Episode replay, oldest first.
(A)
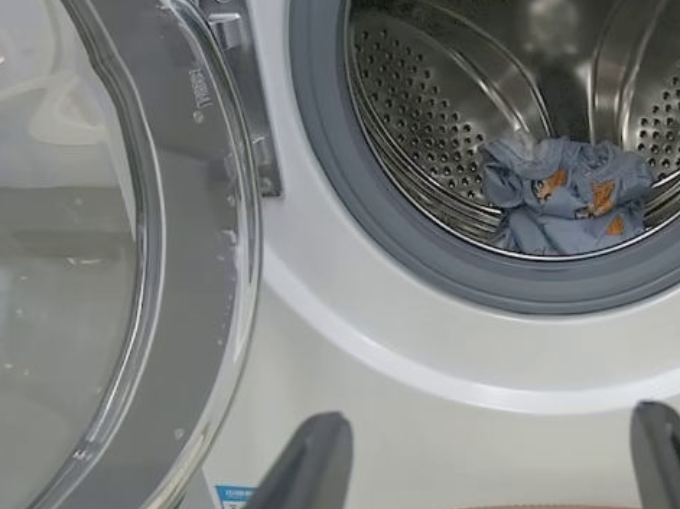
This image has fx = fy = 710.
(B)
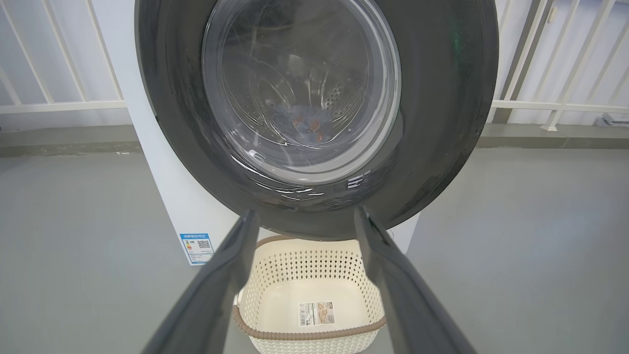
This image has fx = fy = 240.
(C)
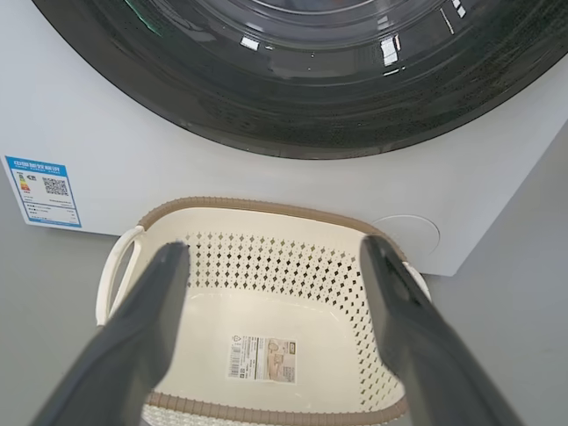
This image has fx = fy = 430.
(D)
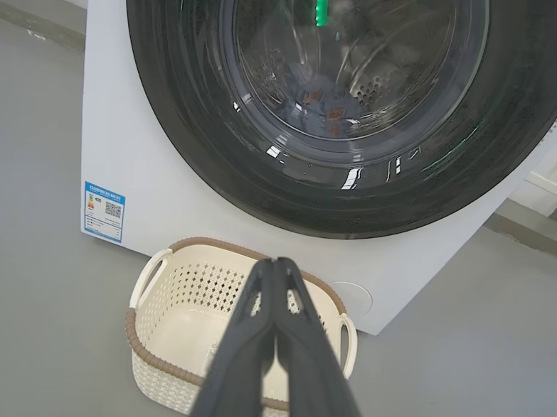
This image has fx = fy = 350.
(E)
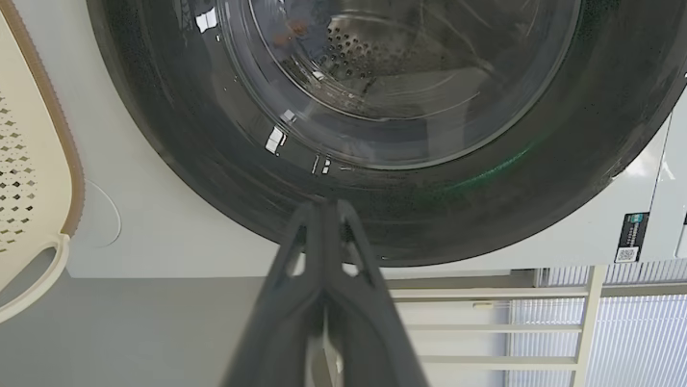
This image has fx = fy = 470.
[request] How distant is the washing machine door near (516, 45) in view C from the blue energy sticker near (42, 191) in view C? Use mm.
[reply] 506
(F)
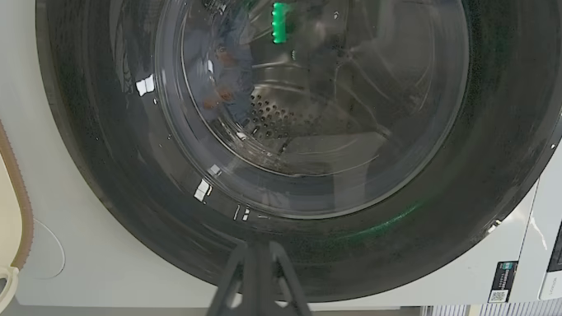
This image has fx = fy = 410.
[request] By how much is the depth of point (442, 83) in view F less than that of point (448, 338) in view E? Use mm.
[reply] 1402
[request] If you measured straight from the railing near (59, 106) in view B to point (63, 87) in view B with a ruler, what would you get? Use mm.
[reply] 92
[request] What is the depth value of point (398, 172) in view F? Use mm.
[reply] 410
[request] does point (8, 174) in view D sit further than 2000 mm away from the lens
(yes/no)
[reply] no
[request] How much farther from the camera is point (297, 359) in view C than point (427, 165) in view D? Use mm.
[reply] 84
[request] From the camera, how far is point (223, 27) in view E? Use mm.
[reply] 383
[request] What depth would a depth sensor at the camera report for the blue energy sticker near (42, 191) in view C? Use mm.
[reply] 496
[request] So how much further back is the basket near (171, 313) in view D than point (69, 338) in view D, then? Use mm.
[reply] 77
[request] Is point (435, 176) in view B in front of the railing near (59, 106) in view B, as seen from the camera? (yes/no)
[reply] yes
